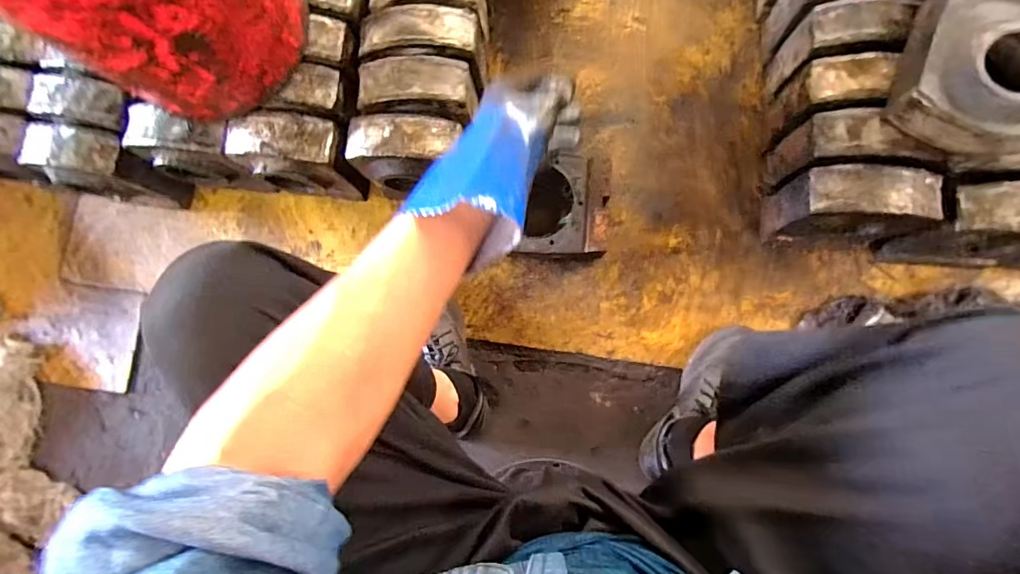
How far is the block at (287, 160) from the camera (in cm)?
75.3
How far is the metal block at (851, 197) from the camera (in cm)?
68.4
